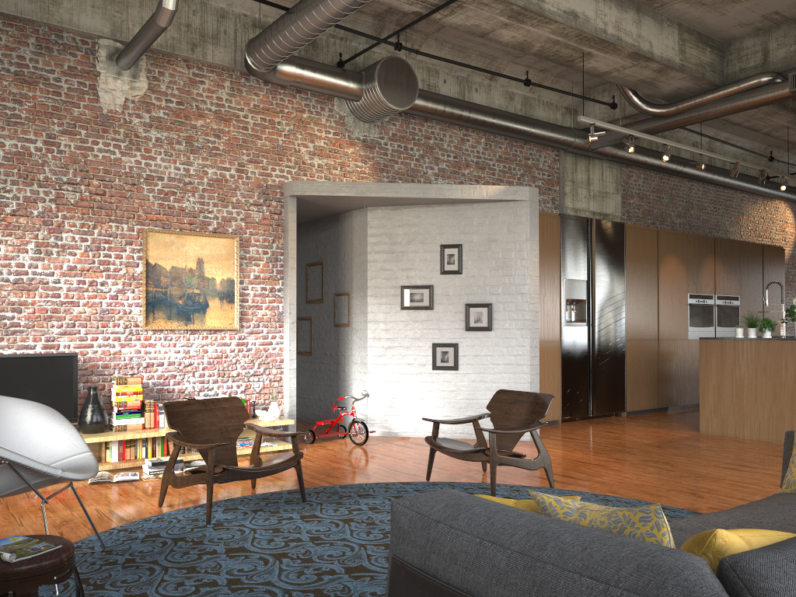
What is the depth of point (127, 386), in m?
3.487
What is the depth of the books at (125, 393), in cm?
349.1
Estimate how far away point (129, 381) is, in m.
3.482
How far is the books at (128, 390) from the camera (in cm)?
349.0
